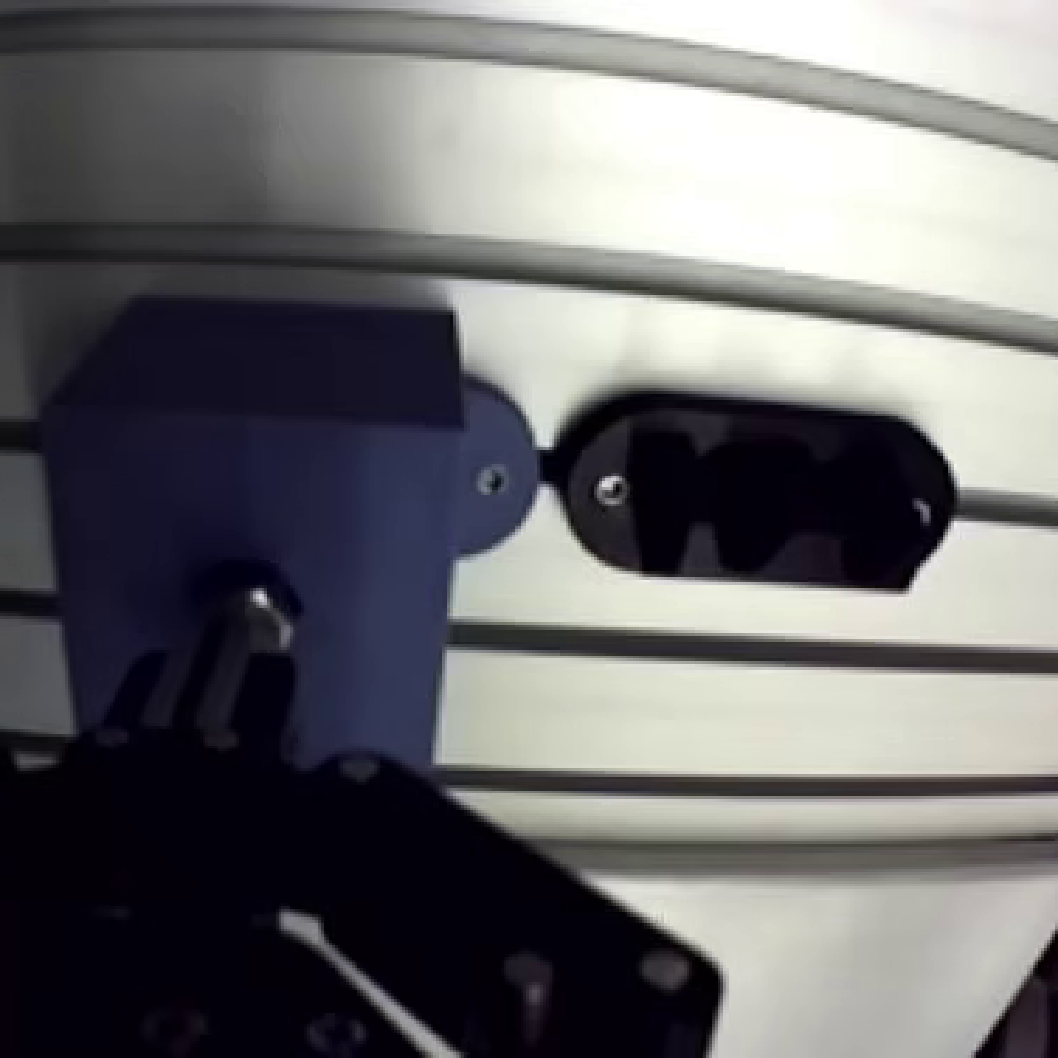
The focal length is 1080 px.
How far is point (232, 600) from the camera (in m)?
0.19
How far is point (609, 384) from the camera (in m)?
0.25
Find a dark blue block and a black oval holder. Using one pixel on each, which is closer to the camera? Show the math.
Dark blue block: pixel (251, 420), depth: about 18.1 cm
Black oval holder: pixel (724, 491), depth: about 23.1 cm
Comparison: 18.1 < 23.1
Answer: dark blue block
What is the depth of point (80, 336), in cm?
24.5
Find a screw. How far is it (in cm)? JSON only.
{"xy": [612, 485], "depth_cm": 25.3}
